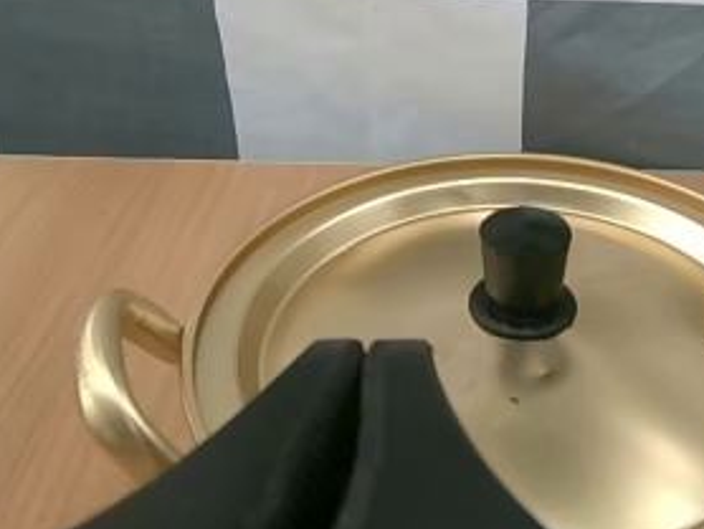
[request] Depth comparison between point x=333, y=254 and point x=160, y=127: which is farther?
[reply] Point x=160, y=127.
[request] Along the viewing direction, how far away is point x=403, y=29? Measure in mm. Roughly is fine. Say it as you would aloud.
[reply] Four hundred fifty-three millimetres.
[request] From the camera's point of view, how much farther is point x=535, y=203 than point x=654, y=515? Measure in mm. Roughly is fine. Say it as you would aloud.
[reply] One hundred eight millimetres.
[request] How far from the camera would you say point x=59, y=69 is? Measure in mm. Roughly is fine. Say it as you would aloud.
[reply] Five hundred forty-nine millimetres.
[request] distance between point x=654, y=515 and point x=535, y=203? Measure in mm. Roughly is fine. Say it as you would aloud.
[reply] One hundred thirty millimetres.
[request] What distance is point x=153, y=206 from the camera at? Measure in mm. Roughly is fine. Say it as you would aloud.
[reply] Four hundred forty-six millimetres.
